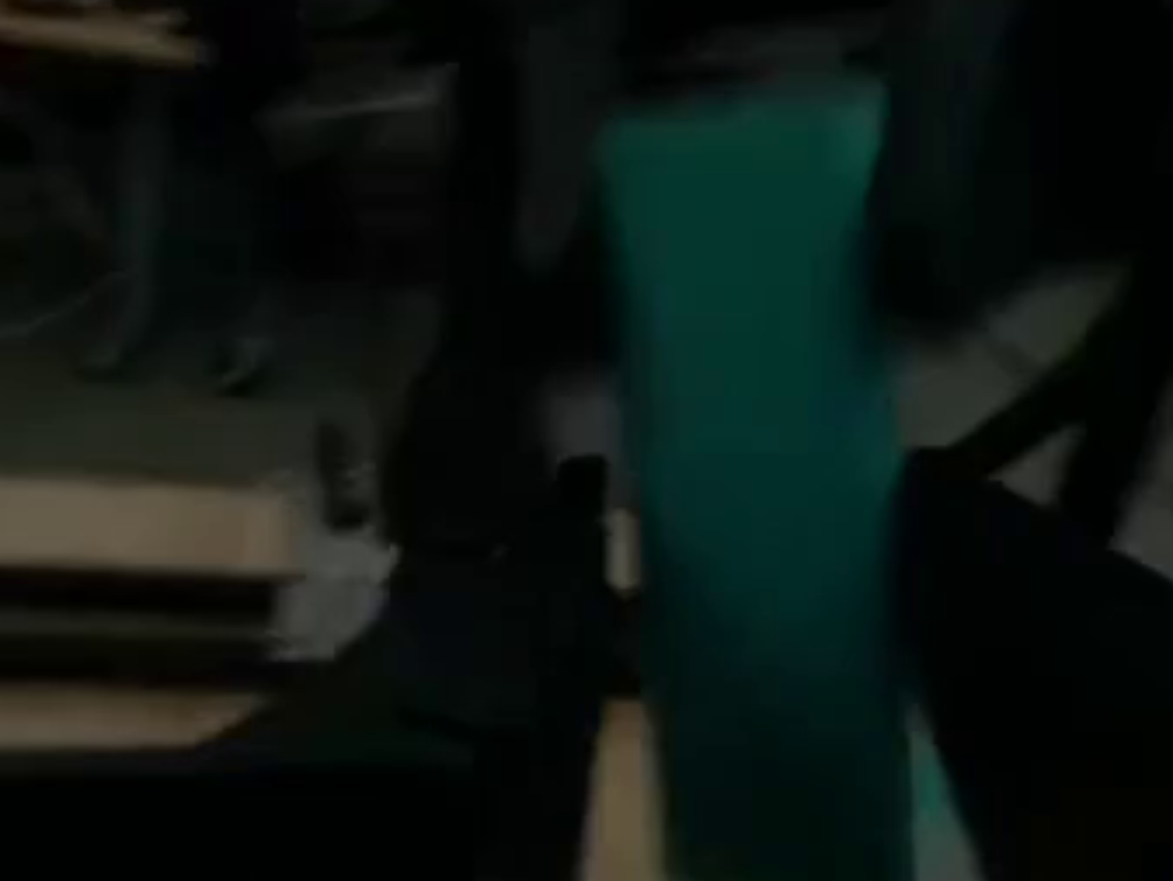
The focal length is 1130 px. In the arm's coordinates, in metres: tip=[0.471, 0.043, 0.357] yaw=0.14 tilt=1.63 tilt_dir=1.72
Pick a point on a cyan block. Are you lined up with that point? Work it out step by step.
Cyan block: at (753, 510)
Where the gripper would land if lowered straight down: (752, 506)
Error right in the picture ≈ -0.002 m
Error up in the picture ≈ -0.010 m
Picture right, in the arm's axes = (cos(yaw), sin(yaw)) = (cos(0.14), sin(0.14)) = (0.990, 0.140)
Picture up, in the arm's axes = (-sin(yaw), cos(yaw)) = (-0.140, 0.990)
Move = error right × picture right + error up × picture up = -0.002 × (0.990, 0.140) + (-0.010) × (-0.140, 0.990) = (-0.001, -0.010) m
Goal = tip + move = (0.471, 0.043) + (-0.001, -0.010) = (0.470, 0.033) m
Length of the move = √((-0.001)² + (-0.010)²) = 0.010 m
Lined up (within 0.02 m)? 0.010 < 0.02, so yes
